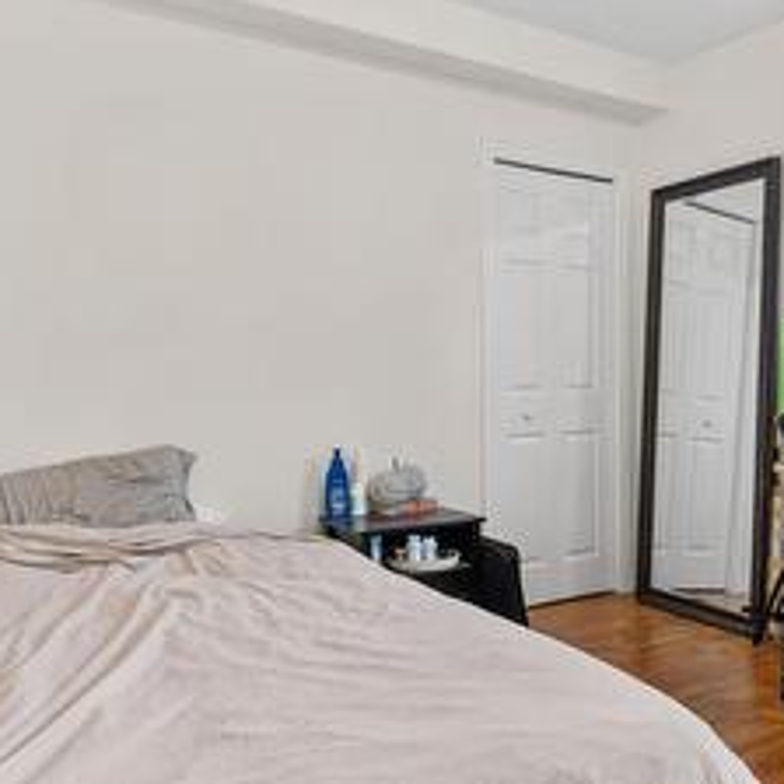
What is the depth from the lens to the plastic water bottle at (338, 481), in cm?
318.4
